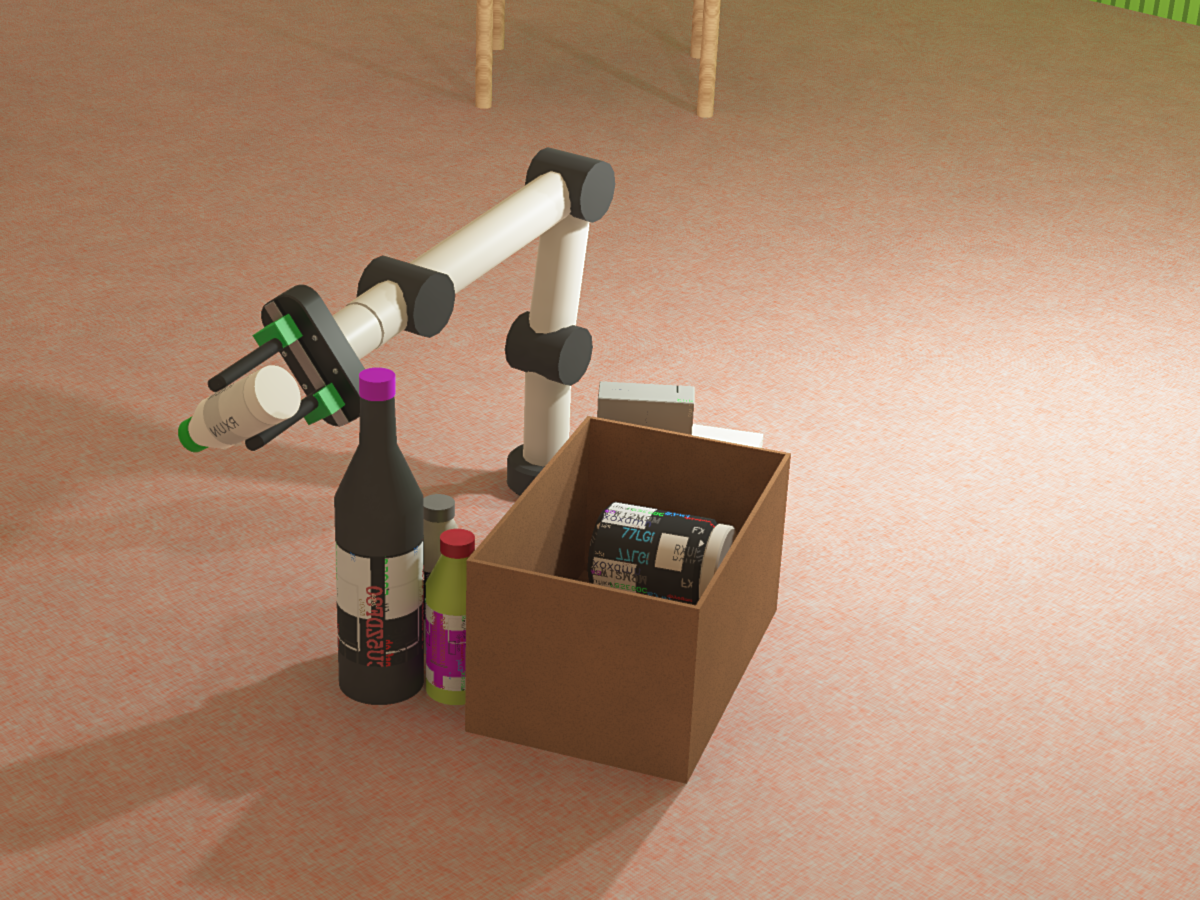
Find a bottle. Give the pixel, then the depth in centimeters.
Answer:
[379,558], 163.8 centimeters

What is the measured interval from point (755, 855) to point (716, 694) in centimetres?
17.3

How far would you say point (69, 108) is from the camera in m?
3.23

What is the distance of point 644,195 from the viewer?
294.7cm

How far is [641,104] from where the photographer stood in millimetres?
3375

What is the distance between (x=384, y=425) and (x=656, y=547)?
29.7 cm

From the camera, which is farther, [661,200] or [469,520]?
[661,200]

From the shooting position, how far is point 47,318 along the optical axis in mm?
2439

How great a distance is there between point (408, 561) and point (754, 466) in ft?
1.16

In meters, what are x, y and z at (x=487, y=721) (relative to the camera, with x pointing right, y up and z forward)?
(-0.096, -0.232, 1.661)

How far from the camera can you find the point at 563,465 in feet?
5.88

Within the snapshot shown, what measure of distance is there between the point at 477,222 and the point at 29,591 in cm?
55.4

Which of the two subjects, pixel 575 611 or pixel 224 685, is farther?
pixel 224 685

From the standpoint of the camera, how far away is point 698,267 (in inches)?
105.71

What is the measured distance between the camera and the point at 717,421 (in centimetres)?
224.6

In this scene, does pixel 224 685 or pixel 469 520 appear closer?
pixel 224 685

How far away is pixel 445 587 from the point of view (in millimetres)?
1662

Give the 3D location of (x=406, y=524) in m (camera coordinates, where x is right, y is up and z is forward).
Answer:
(-0.163, -0.063, 1.635)
